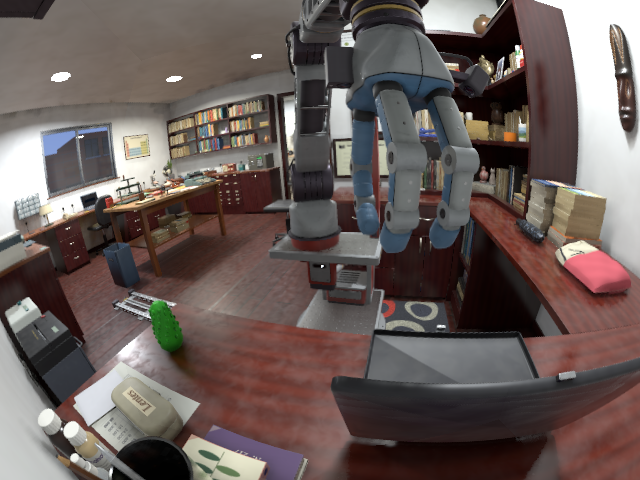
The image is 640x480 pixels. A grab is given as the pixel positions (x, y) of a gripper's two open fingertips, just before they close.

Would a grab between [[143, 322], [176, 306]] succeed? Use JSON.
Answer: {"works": true}

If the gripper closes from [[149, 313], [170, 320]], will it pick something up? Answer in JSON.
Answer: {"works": true}

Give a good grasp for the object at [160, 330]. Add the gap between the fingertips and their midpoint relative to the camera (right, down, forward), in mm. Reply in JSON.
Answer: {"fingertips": [[146, 320], [174, 312]], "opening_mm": 66, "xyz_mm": [-330, 159, 465]}

